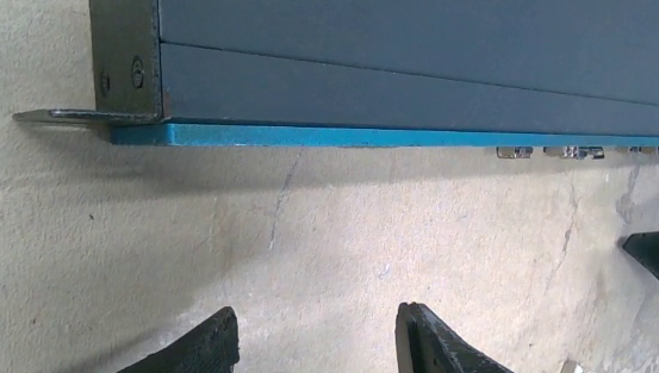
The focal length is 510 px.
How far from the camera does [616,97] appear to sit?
22.9 centimetres

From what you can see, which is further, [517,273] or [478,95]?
[517,273]

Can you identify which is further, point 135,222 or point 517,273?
point 517,273

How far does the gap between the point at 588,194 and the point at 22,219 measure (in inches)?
11.63

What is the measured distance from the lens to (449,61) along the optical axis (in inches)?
6.21

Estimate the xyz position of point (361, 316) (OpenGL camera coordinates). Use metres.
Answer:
(0.013, -0.052, -0.201)

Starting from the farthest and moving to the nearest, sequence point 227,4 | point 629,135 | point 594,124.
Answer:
point 629,135 → point 594,124 → point 227,4

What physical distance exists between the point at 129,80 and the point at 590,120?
185 mm

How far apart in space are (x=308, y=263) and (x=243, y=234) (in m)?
0.029

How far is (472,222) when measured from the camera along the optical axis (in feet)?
0.784

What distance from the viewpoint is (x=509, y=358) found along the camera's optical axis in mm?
271

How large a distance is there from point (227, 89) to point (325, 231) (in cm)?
8.5

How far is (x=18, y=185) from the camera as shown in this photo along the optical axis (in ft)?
0.418

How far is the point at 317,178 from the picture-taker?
18.2 centimetres

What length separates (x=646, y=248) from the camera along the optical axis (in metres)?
0.334

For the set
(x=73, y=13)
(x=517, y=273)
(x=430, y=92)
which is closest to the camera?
(x=73, y=13)

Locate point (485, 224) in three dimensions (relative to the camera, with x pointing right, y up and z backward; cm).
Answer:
(7.6, -1.9, -24.5)

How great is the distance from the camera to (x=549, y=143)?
0.197m

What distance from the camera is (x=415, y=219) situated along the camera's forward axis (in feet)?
0.704

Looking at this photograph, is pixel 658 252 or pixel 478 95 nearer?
pixel 478 95

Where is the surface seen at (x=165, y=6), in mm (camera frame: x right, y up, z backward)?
(-32, 35, -104)

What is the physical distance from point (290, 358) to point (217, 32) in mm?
117
